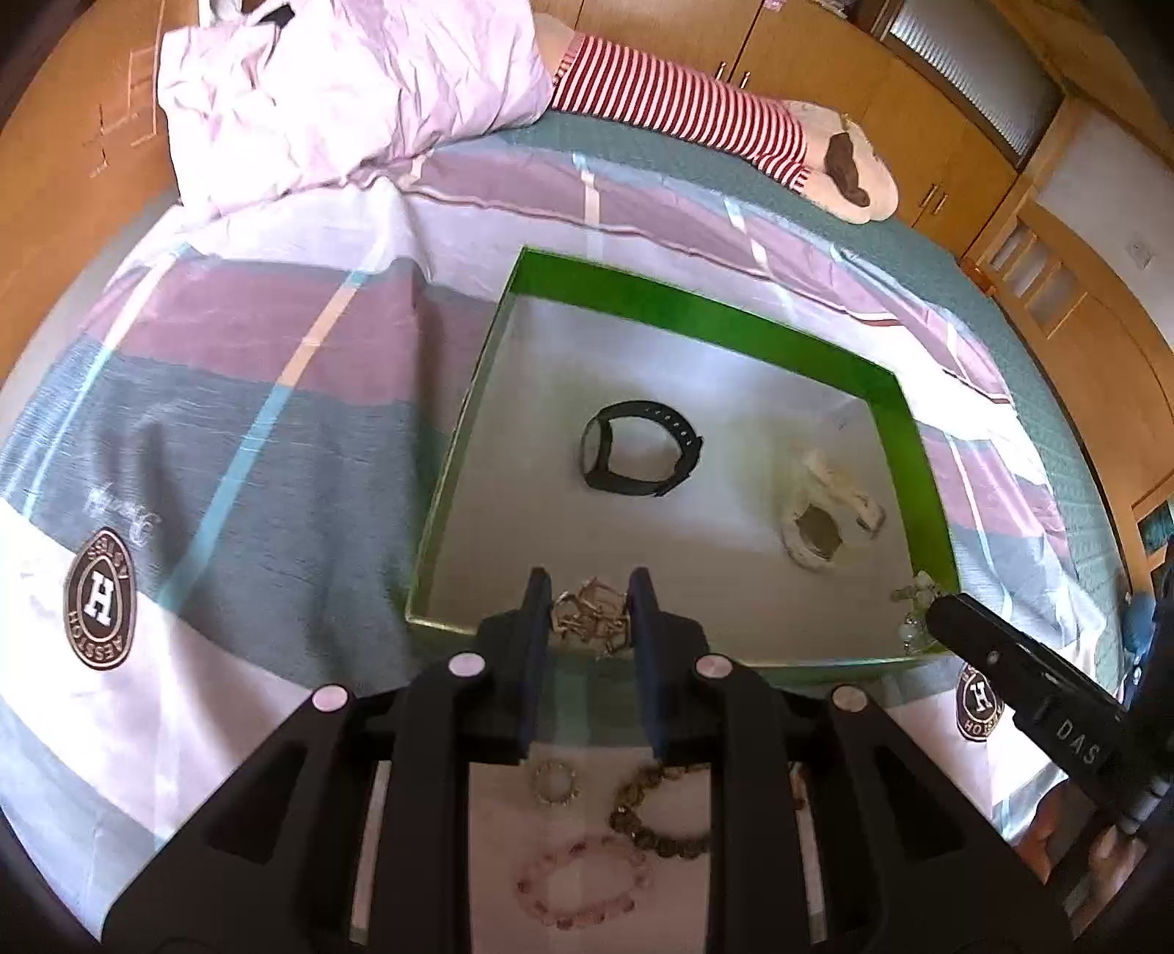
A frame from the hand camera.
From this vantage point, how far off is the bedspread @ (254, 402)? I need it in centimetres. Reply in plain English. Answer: The bedspread @ (254, 402) has a depth from the camera of 21.9 cm.
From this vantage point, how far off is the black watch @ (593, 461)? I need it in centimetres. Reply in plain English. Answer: The black watch @ (593, 461) has a depth from the camera of 23.6 cm.
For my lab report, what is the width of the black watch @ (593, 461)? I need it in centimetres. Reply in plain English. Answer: A grasp on the black watch @ (593, 461) requires a jaw opening of about 6.9 cm.
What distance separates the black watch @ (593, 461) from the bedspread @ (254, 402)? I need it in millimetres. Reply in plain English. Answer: The straight-line distance between the black watch @ (593, 461) and the bedspread @ (254, 402) is 209 mm.
